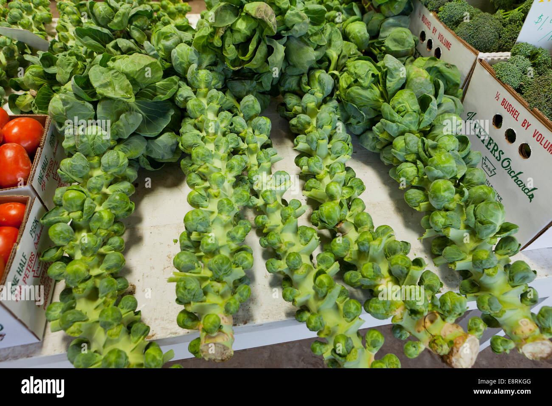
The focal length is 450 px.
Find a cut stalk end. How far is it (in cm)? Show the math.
Location: (463, 352)
Opposite edges: (449, 365), (477, 337)
Apparent size = sqrt((477 - 449)**2 + (365 - 337)**2) = 40 px
Actual size ~ 4.6 cm
Depth = focal length * actual size / apparent size = 450 * 4.6 / 40 = 51.8 cm
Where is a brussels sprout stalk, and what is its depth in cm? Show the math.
Location: (212, 216)
Opposite edges: (201, 55), (215, 360)
Apparent size = sqrt((215 - 201)**2 + (360 - 55)**2) = 305 px
Actual size ~ 39.3 cm
Depth = focal length * actual size / apparent size = 450 * 39.3 / 305 = 58.0 cm
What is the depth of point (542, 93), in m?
0.679
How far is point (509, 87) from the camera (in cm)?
68.1
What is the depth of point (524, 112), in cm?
65.2
